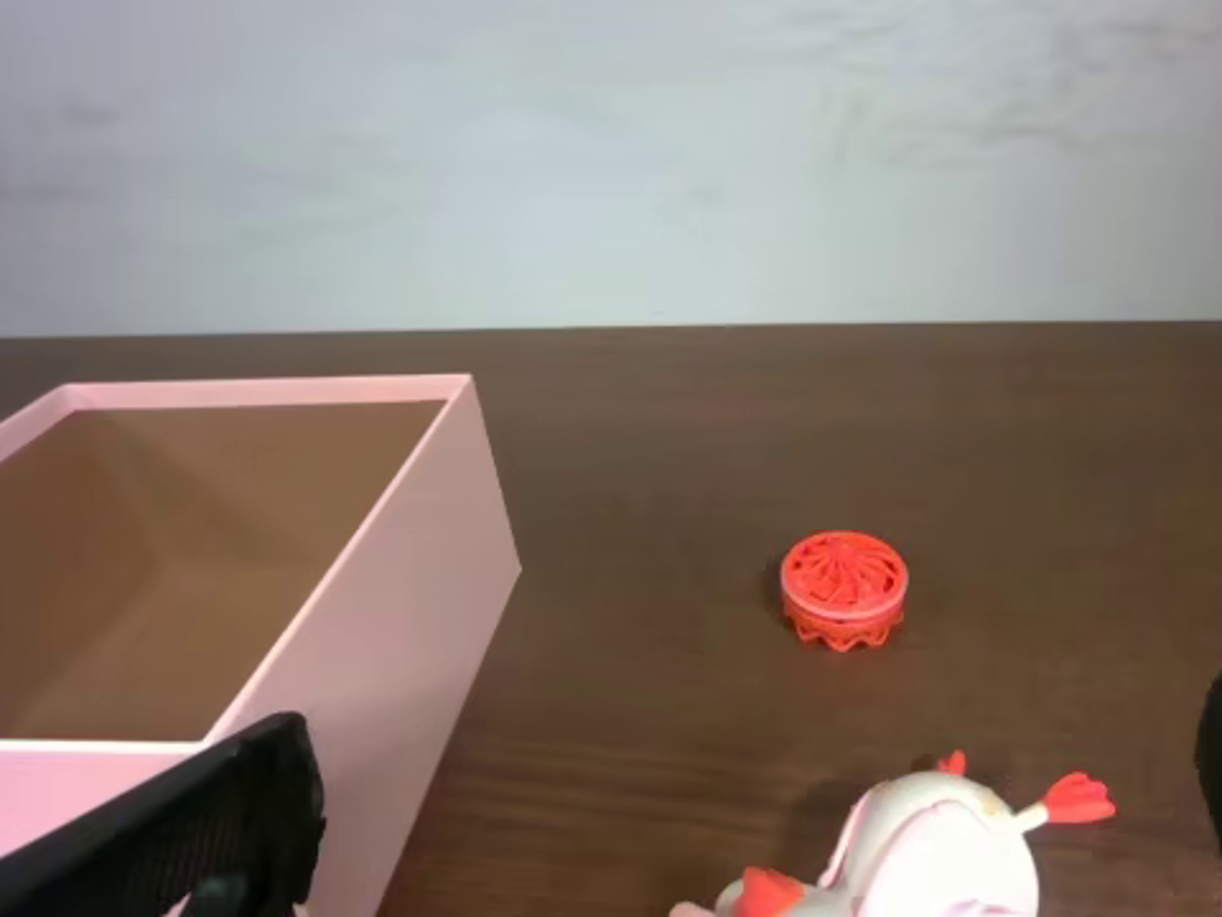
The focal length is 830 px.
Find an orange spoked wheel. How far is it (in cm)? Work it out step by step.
Position in the image: (841, 564)
Endpoints: (782, 592), (905, 592)
Apparent size = 905 - 782 = 123 px
Real size ≈ 4.9 cm
Distance from the camera = focal length * real size / apparent size = 830 * 4.9 / 123 = 33.1 cm
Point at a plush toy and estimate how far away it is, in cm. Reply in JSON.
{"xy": [933, 857], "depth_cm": 21.1}
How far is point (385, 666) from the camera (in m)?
0.262
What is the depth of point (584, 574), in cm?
38.8
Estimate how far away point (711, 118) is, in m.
0.552
